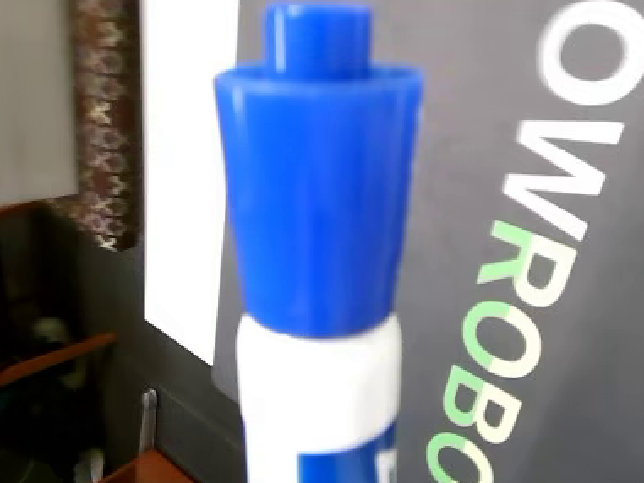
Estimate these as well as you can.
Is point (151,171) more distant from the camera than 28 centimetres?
Yes
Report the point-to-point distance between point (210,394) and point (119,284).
About 47.4 centimetres
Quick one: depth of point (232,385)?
About 43.3 centimetres
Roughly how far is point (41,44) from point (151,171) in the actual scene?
About 36.2 centimetres
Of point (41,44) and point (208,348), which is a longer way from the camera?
Point (41,44)
